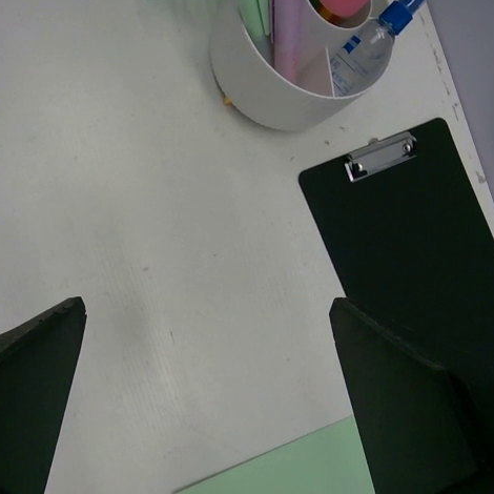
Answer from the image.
narrower than 6.2 centimeters, the metal clip?
A. Yes
B. No

A

What's the depth to the metal clip?
A. 21 centimeters
B. 45 centimeters

B

Which sits in front relative to the camera, the green sheet near (x=325, y=461) or the black clipboard?
A. the green sheet
B. the black clipboard

A

